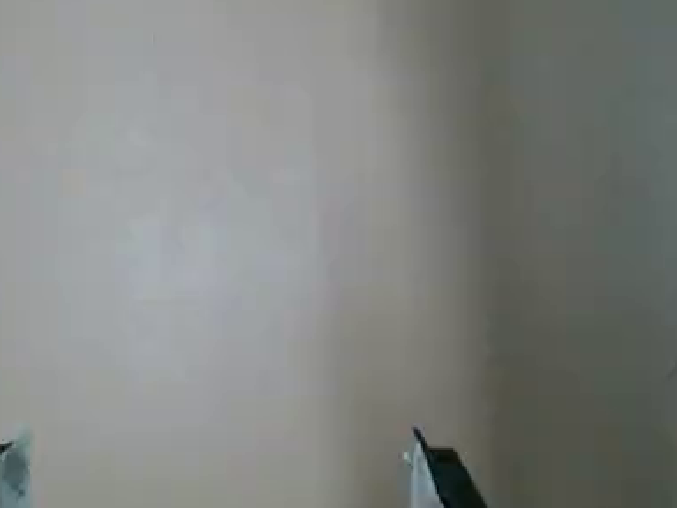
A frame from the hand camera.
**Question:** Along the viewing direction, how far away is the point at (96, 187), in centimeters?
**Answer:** 54.6 cm

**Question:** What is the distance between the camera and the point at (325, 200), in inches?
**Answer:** 22.0 in

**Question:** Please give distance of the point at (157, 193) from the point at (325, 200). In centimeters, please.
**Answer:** 13.8 cm

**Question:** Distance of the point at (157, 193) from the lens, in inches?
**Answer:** 21.7 in

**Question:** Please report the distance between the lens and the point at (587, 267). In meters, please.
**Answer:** 0.587 m

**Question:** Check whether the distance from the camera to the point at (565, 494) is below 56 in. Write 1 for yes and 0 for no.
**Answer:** 1

